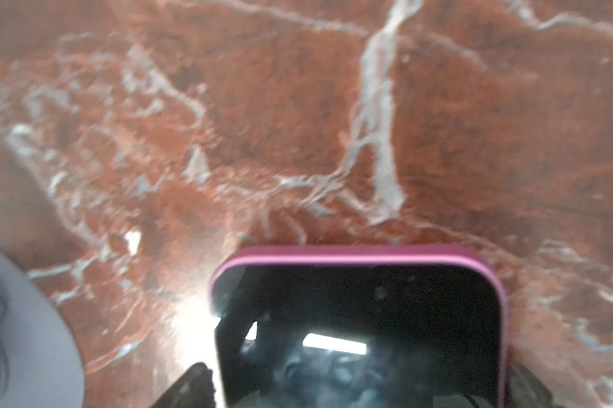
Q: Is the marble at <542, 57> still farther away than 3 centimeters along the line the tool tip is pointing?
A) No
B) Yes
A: A)
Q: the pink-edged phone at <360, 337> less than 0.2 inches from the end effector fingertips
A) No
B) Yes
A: A)
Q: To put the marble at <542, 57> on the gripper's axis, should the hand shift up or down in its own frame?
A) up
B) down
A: A)
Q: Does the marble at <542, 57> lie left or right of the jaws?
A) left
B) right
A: B)
